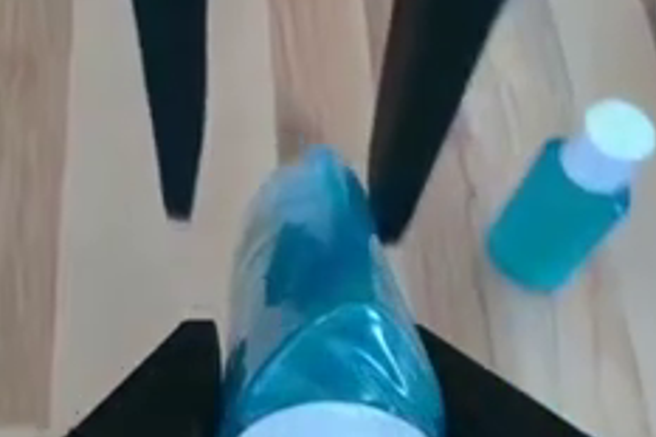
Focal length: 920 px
The width across the small blue bottle located at (x=561, y=215) works out to 3.2 cm.
distance from the white cap located at (x=617, y=142) to the small blue bottle located at (x=561, y=215) is roughly 3.8 cm
